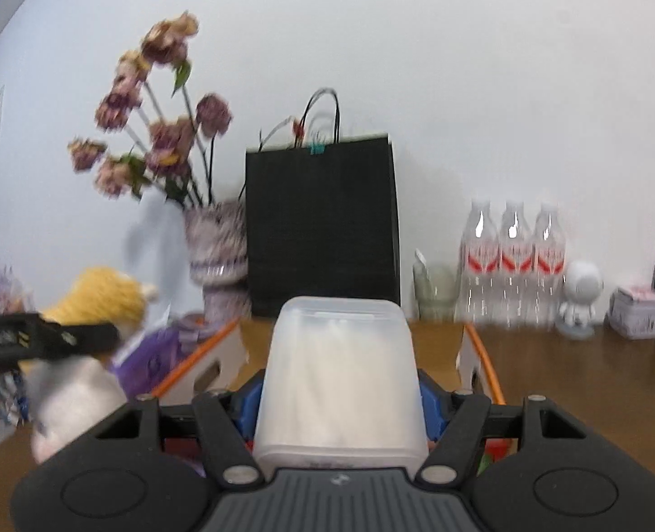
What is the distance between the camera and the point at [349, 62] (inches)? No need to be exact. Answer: 22
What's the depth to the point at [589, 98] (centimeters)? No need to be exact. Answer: 44
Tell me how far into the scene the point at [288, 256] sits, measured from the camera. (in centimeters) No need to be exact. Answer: 57
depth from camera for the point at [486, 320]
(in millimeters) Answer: 565
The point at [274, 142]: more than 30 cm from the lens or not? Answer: yes
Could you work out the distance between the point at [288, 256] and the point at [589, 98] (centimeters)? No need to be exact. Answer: 65
